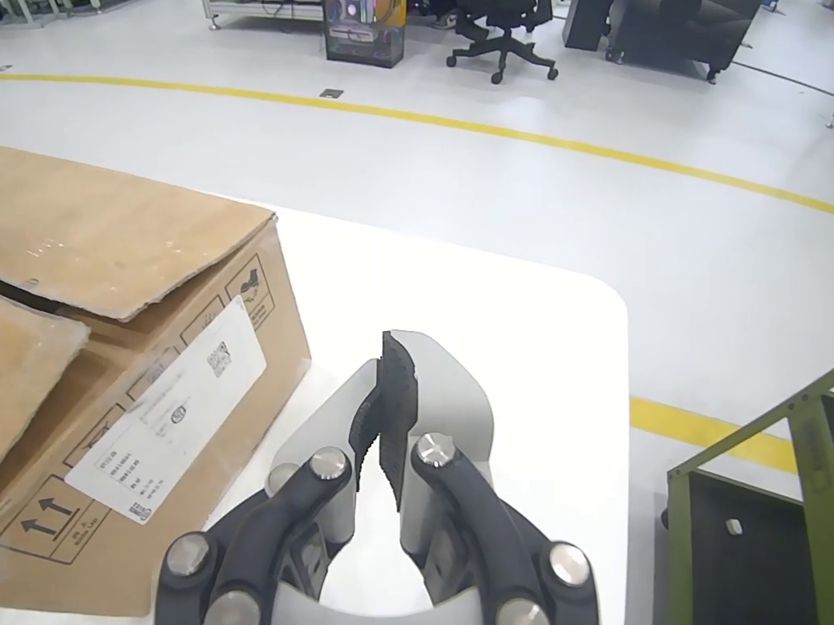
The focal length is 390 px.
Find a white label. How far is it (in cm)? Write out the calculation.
Pixel: (165, 417)
Edges: (101, 503), (257, 337)
Size in pixels = sqrt((257 - 101)^2 + (503 - 337)^2) = 228 px
Physical size: about 12.7 cm
Depth = focal length * physical size / size in pixels = 390 * 12.7 / 228 = 21.7 cm
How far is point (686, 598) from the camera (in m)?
0.643
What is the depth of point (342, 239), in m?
0.470
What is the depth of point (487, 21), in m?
2.175
